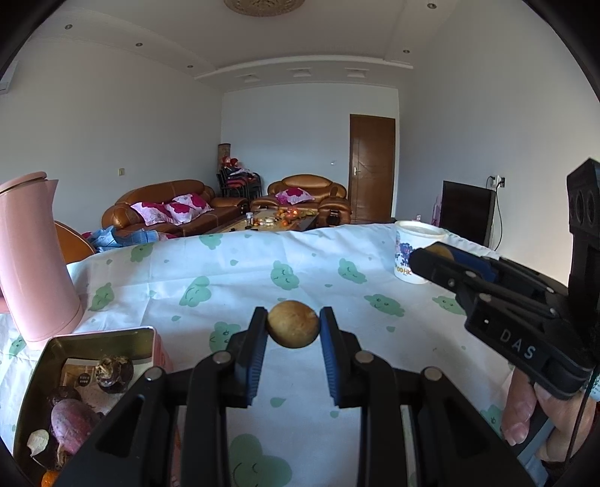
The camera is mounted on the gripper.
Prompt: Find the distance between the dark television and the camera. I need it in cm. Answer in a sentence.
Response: In this image, the depth of the dark television is roughly 127.9 cm.

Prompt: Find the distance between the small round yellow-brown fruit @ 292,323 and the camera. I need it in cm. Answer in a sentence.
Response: In this image, the depth of the small round yellow-brown fruit @ 292,323 is roughly 10.4 cm.

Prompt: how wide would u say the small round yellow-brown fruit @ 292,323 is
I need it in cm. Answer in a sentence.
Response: The span of the small round yellow-brown fruit @ 292,323 from edge to edge is 2.5 cm.

